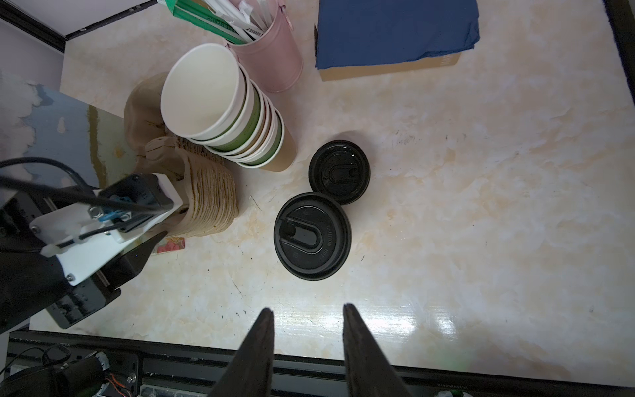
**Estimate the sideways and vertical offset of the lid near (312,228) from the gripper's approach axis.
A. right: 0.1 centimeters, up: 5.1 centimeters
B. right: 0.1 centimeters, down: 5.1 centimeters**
B

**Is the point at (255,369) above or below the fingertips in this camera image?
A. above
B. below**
B

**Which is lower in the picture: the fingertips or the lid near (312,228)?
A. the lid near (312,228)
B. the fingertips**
B

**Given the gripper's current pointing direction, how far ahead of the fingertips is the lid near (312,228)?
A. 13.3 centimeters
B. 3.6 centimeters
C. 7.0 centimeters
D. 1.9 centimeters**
A

